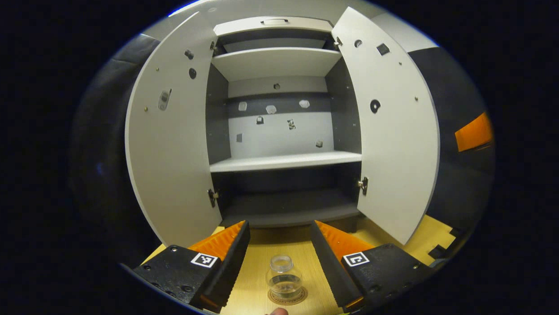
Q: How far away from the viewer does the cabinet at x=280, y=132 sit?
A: 63.7 centimetres
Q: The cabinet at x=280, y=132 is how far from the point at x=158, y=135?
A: 51.3 centimetres
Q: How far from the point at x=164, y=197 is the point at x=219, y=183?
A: 25.9 centimetres
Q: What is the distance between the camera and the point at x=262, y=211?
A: 44.9 centimetres
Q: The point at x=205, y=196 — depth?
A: 33.2 centimetres
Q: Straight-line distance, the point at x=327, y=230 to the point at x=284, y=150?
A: 54.6 centimetres
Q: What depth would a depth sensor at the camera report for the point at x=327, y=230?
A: 11.5 centimetres
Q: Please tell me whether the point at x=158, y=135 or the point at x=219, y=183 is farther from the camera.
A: the point at x=219, y=183
